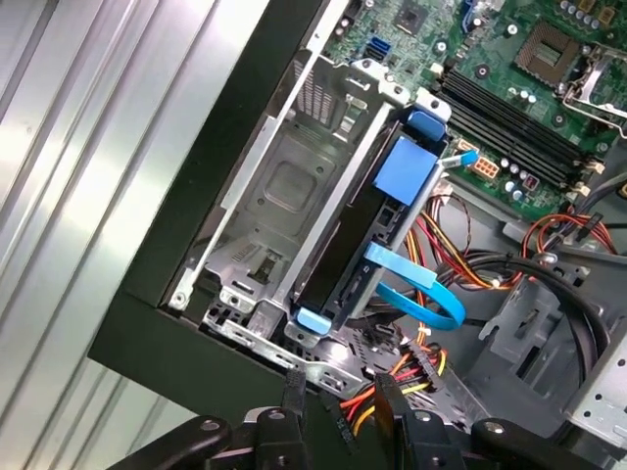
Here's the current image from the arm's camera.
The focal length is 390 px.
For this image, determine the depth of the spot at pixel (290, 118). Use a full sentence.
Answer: In camera coordinates, the spot at pixel (290, 118) has a depth of 32.5 cm.
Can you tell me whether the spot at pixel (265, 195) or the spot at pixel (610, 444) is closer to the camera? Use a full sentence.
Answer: The nearer to the camera, of the spot at pixel (265, 195) and the spot at pixel (610, 444), is the spot at pixel (610, 444).
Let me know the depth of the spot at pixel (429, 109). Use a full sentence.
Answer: The distance between the lens and the spot at pixel (429, 109) is 17.4 cm.
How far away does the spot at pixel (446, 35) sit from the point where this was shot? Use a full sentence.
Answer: The range from the camera to the spot at pixel (446, 35) is 30.9 cm.
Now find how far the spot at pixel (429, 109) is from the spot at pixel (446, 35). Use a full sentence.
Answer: The segment joining the spot at pixel (446, 35) and the spot at pixel (429, 109) has a length of 18.0 cm.
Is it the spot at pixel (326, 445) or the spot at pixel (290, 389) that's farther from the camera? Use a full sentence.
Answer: Seen from the camera, of the spot at pixel (326, 445) and the spot at pixel (290, 389) the further one is the spot at pixel (326, 445).
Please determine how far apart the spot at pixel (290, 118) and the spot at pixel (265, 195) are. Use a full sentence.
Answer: The direct distance between the spot at pixel (290, 118) and the spot at pixel (265, 195) works out to 6.8 cm.
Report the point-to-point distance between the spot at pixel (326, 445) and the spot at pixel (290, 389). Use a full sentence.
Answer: The distance of the spot at pixel (326, 445) from the spot at pixel (290, 389) is about 6.5 cm.
